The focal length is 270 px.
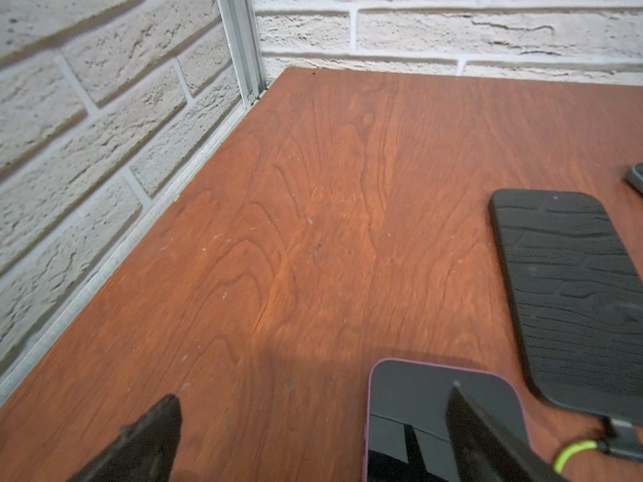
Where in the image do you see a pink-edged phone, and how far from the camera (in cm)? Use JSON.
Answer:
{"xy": [406, 401], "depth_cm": 13.5}

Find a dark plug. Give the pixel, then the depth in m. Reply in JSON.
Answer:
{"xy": [625, 442], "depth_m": 0.118}

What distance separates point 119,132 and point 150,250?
116 millimetres

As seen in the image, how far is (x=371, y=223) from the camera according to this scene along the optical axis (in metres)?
0.218

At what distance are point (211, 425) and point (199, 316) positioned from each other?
0.213 ft

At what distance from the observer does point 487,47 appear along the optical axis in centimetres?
34.8

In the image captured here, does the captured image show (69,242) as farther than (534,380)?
Yes

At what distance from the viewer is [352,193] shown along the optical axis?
0.793 ft

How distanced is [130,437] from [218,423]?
0.261 feet

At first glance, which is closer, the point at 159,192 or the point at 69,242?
the point at 69,242

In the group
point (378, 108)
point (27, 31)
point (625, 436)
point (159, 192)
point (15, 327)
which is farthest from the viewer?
point (378, 108)

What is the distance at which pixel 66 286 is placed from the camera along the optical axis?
0.228 m

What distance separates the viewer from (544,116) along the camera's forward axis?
30.2cm

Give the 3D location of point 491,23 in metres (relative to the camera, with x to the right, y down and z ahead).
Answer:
(0.203, -0.243, 0.332)

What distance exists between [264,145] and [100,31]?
0.154 meters

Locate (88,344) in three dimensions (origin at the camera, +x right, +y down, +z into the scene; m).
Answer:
(-0.155, 0.064, 0.175)

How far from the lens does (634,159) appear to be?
0.245m

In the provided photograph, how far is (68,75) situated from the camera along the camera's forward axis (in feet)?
0.664

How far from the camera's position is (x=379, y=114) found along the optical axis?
0.327 metres
